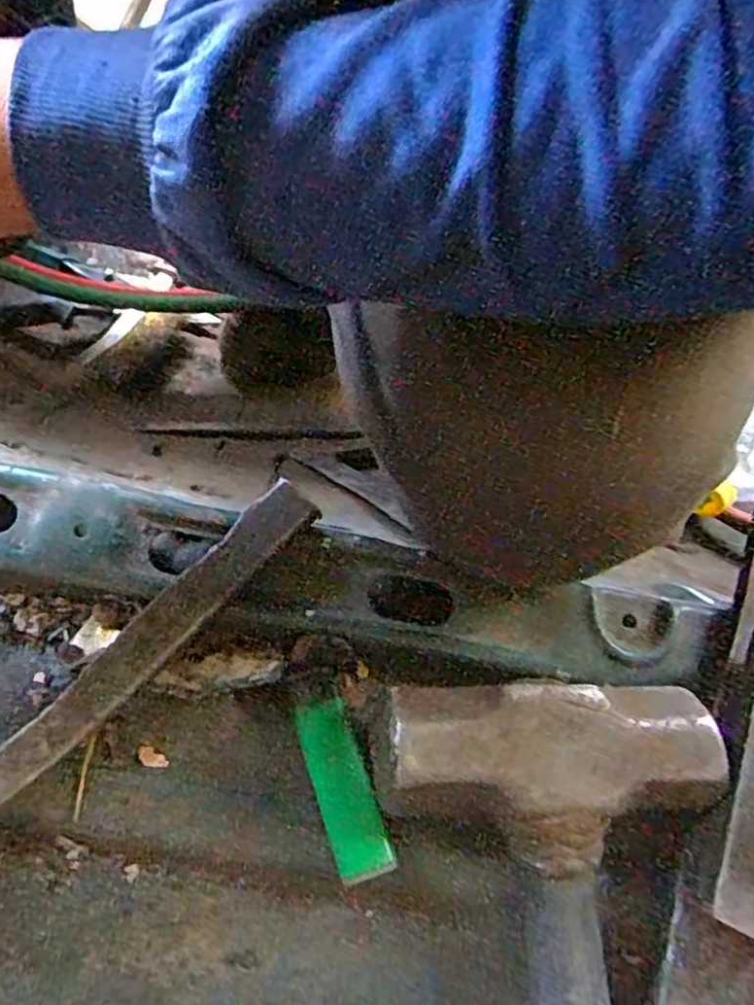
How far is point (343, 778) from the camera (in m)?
0.271
